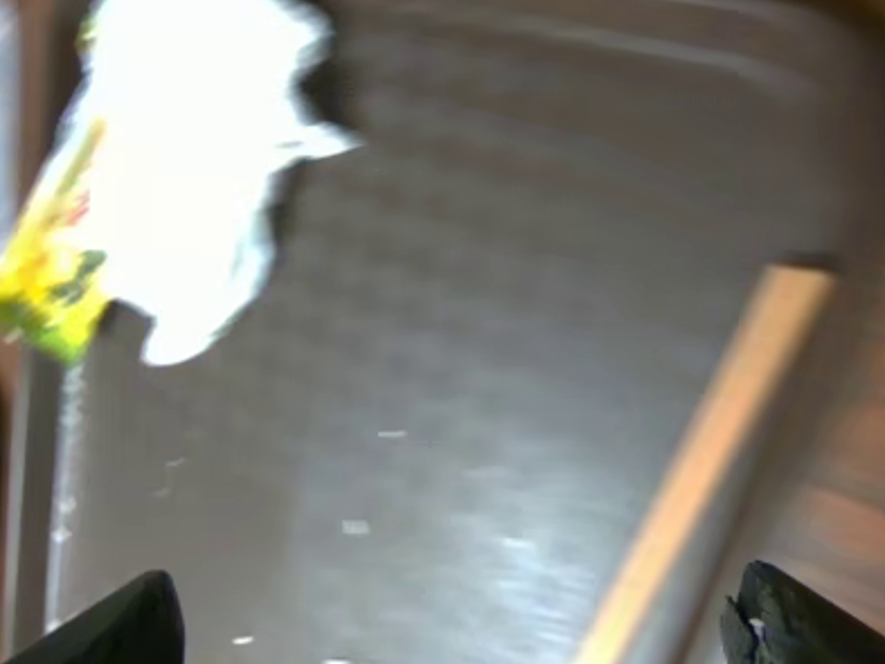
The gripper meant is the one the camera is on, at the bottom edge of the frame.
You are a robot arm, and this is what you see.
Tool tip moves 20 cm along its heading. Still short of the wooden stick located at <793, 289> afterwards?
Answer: no
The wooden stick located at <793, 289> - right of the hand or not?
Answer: yes
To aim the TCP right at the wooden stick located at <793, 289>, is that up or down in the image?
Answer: up
